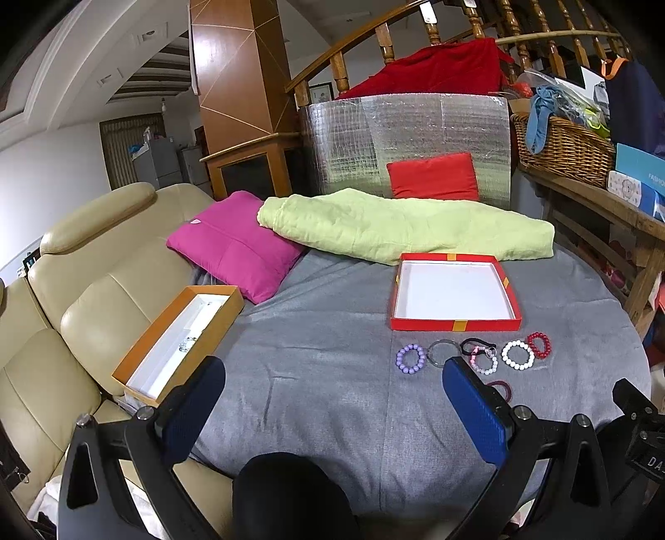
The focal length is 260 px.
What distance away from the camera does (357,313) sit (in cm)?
54.4

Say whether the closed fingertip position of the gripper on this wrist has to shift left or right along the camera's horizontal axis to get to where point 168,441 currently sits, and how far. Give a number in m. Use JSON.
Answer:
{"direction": "left", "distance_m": 0.051}

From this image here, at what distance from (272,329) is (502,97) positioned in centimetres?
129.6

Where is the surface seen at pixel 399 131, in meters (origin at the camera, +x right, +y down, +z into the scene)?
(0.314, -0.718, 1.001)

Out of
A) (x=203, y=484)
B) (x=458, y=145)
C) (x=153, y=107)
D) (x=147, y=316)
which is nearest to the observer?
(x=203, y=484)

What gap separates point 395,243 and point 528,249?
1.337 feet

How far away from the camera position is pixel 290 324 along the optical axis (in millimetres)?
551

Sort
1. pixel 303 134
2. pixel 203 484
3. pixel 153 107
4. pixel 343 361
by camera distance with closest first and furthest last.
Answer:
pixel 203 484 → pixel 343 361 → pixel 303 134 → pixel 153 107

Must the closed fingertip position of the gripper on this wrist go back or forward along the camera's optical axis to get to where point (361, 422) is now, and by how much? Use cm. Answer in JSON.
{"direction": "forward", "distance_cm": 20.6}

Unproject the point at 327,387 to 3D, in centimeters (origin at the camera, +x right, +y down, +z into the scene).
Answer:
(-0.7, 16.9, 39.8)

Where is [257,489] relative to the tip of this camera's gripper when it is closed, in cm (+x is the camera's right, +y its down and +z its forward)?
(-8.1, 18.7, 7.3)

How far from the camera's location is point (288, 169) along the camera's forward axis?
108.6 cm

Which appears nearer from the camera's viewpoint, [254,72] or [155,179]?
[254,72]

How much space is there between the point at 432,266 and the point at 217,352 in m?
0.572

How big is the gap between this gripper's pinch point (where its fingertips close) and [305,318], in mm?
434

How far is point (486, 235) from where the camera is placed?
63.1 centimetres

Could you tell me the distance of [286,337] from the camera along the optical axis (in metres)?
0.520

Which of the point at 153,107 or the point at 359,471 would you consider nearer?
the point at 359,471

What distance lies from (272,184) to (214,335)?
797mm

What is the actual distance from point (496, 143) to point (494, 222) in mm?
590

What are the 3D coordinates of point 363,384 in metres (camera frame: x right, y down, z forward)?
(0.051, 0.160, 0.388)

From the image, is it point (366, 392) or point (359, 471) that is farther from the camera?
point (366, 392)

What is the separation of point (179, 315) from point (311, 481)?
53.7 cm

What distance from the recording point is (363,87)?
0.921 m

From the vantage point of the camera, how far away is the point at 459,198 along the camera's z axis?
0.976m

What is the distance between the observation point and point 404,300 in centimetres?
54.7

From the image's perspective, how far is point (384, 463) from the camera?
0.282 meters
